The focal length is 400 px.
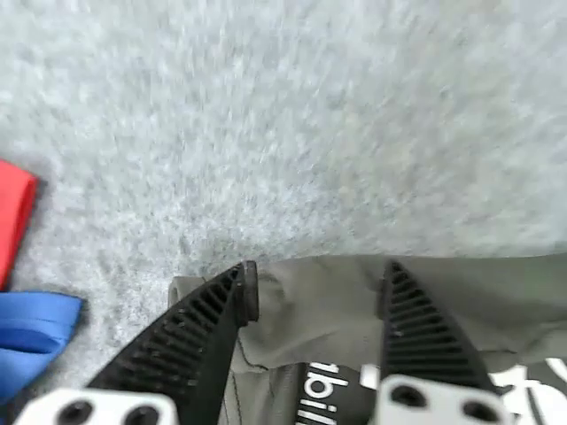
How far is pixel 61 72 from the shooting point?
0.608 ft

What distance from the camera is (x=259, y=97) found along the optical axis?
0.628 feet

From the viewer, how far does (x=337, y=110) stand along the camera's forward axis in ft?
0.64

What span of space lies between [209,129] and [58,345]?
11.8 centimetres

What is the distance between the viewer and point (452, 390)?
0.242 feet

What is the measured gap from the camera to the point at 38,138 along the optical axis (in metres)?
0.19

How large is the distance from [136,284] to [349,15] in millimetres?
163

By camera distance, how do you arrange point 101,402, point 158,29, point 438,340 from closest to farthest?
point 101,402 < point 438,340 < point 158,29

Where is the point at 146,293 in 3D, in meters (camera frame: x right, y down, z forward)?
(-0.060, 0.041, 0.194)

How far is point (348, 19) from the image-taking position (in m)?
0.19

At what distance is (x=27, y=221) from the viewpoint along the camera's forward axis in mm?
189

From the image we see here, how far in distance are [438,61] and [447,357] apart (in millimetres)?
155

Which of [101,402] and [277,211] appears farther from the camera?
[277,211]

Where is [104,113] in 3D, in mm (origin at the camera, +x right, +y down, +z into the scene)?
(-78, -44, 188)

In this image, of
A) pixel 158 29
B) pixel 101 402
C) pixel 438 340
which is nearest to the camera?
pixel 101 402

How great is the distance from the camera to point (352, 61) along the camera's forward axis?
0.19m

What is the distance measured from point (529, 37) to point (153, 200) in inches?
7.84

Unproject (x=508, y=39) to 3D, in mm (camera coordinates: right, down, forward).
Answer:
(115, -82, 197)

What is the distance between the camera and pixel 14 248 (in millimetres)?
186

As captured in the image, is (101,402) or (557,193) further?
(557,193)

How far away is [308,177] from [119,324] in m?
0.12

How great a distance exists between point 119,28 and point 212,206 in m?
0.09
